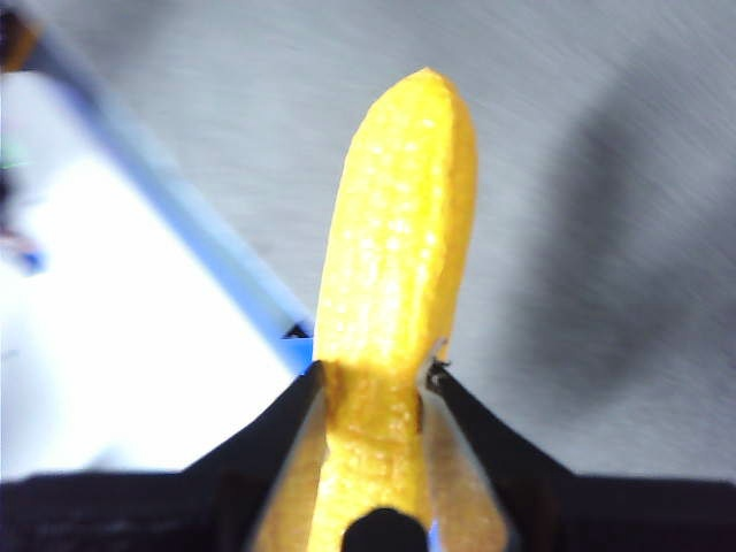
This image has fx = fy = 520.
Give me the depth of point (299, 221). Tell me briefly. Depth: 10.5in.
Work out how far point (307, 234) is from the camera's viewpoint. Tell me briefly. 10.4in, roughly.
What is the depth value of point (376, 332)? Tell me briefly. Looks like 4.7in.
